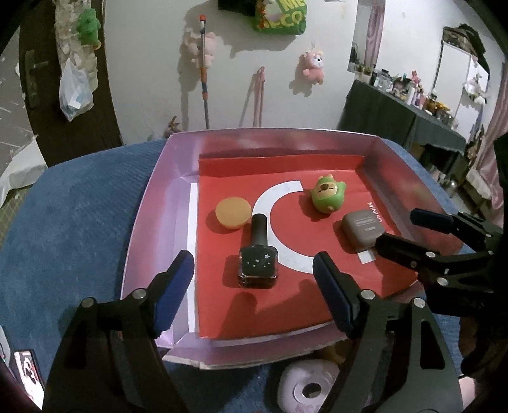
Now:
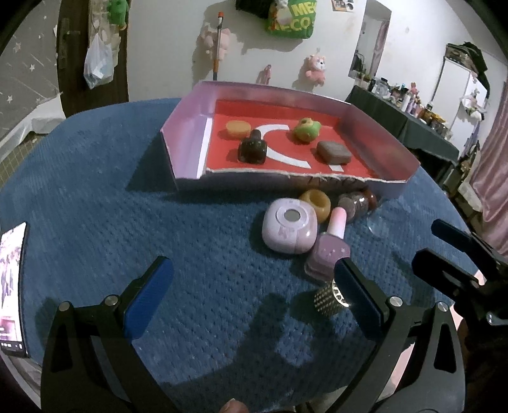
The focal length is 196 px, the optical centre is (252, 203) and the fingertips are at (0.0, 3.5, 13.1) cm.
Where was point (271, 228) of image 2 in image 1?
[287, 405]
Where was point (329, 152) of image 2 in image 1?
[358, 236]
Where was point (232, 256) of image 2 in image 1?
out of view
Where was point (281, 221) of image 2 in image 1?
[299, 399]
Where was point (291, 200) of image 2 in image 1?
[312, 369]
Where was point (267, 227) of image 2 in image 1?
[283, 405]
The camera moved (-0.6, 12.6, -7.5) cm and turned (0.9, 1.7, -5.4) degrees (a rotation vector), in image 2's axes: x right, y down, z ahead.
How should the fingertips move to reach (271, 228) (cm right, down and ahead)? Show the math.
Match in image 1: (287, 405)
Lens distortion: too large to triangulate
Depth ≈ 15.3 cm
Right of the camera = (x − centre x) × depth ÷ focal length = (271 − 252) × 15.3 ÷ 196 = 1.5 cm
Down from the camera = (y − centre y) × depth ÷ focal length = (228 − 203) × 15.3 ÷ 196 = 2.0 cm
From the fingertips = (right, down, depth) − fingertips = (1.5, 2.0, 15.3) − (0.0, 3.5, 13.1) = (1.5, -1.5, 2.2) cm
Between the fingers? no
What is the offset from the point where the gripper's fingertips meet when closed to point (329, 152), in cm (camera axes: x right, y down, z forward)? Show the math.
Match in image 1: (358, 236)
Lens distortion: too large to triangulate
Depth ≈ 26.2 cm
Right of the camera ≈ 11.2 cm
Down from the camera ≈ -7.4 cm
From the fingertips = (right, down, depth) − fingertips = (11.2, -7.4, 26.2) − (0.0, 3.5, 13.1) = (11.2, -10.9, 13.1) cm
Between the fingers? no
